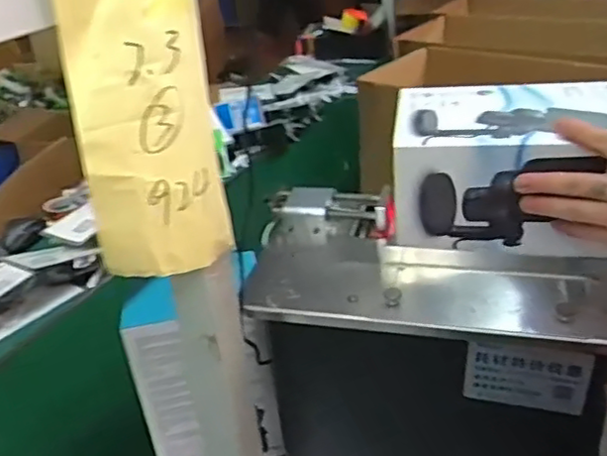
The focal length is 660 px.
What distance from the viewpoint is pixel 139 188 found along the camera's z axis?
452mm

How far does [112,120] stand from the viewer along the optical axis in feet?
1.381

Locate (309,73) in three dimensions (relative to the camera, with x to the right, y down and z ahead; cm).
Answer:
(1.9, -50.0, 213.0)

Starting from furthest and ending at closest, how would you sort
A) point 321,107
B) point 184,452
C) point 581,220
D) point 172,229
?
point 321,107 → point 184,452 → point 581,220 → point 172,229

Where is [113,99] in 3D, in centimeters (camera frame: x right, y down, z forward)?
(-12.0, -8.1, 41.6)

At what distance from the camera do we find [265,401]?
29.89 inches

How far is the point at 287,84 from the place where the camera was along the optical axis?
209.4 centimetres

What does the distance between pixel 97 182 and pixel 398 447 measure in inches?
17.93

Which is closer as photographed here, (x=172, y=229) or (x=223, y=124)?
(x=172, y=229)

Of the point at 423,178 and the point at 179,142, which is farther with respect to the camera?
the point at 423,178

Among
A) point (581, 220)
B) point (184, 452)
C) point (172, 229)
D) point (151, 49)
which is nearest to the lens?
point (151, 49)

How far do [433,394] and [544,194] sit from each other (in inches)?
9.19

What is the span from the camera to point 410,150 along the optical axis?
0.567 meters

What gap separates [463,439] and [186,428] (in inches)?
12.27

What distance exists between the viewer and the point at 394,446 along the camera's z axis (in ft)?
2.354

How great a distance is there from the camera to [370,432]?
28.51 inches

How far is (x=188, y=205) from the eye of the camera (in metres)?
0.480

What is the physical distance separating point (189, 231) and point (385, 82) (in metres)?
0.820

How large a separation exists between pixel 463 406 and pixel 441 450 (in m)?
0.077

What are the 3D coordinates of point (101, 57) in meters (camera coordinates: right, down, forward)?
(-0.123, -0.104, 0.403)

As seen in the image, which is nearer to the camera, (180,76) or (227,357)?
(180,76)

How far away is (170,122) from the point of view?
0.448 metres

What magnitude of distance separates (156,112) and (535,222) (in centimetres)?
34.6
